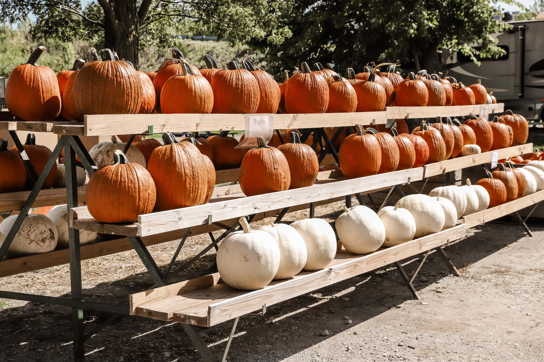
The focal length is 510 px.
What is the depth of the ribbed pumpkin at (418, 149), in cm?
500.8
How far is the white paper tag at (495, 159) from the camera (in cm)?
609.0
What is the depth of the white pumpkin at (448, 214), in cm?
460.2
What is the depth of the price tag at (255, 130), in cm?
350.4
